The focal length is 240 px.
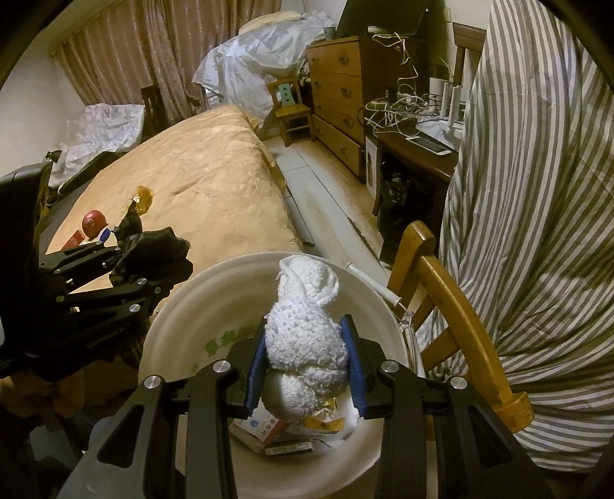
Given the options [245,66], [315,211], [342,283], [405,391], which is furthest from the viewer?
[245,66]

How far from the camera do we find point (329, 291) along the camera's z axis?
0.13m

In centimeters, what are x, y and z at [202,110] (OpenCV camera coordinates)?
(-112.0, -160.0, 197.5)

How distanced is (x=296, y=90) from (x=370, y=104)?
1.18 metres

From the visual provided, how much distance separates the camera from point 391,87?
0.83 m

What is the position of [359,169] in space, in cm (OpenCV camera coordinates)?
(30.8, -52.0, 127.5)

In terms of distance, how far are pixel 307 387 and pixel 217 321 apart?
23.5cm

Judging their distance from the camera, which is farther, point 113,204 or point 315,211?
point 315,211

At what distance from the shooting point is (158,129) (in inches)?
72.88

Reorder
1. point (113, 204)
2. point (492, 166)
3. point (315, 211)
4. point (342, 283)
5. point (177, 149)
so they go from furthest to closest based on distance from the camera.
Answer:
point (315, 211) > point (177, 149) > point (113, 204) > point (492, 166) > point (342, 283)

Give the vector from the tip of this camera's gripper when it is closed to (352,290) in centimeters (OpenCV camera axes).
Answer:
(4.7, -0.4, 11.3)

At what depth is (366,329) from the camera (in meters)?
0.24

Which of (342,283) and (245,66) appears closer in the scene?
(342,283)

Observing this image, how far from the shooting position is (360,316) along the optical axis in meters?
0.24

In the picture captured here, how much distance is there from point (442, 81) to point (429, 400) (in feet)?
3.98

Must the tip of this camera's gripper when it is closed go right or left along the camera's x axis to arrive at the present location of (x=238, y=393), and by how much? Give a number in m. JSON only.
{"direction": "left", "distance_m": 0.023}

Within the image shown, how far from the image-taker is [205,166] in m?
0.54

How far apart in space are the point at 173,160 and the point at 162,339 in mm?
674

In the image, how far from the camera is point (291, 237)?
35.6 centimetres

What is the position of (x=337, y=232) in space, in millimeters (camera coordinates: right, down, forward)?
(148, -126, 1107)

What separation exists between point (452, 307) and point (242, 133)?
0.74 metres

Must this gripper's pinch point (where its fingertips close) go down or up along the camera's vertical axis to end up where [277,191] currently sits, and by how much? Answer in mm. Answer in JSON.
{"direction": "up", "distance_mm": 170}

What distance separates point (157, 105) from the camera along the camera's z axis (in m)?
1.72

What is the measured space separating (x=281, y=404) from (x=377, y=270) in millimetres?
901

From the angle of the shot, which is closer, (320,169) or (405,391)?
(405,391)

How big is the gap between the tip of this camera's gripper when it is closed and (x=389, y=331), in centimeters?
11.4

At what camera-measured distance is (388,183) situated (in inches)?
35.72
